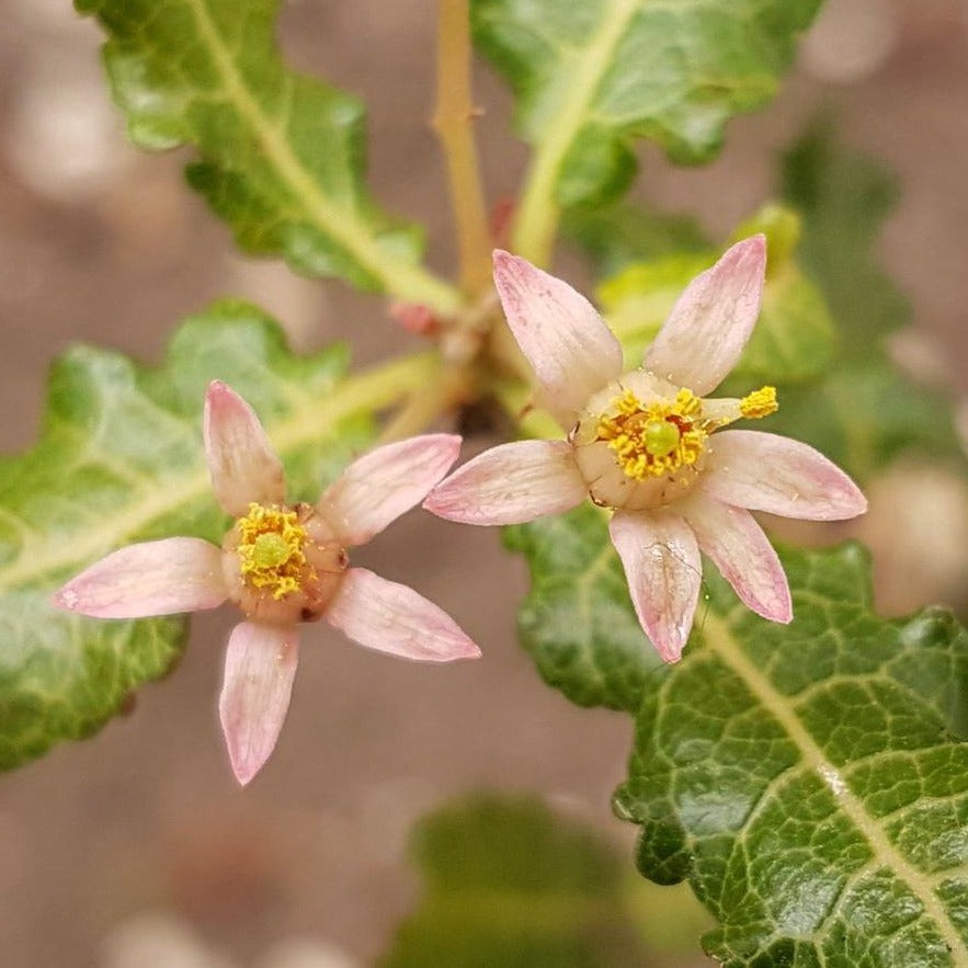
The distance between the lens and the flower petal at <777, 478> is 3.9 inches.
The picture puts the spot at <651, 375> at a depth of 4.0 inches.
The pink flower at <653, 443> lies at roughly 3.9 inches from the camera.
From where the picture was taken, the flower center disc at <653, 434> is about 3.9 inches away.
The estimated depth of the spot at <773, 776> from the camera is 4.1 inches.
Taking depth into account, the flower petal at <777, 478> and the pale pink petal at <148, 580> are 1.2 inches apart.
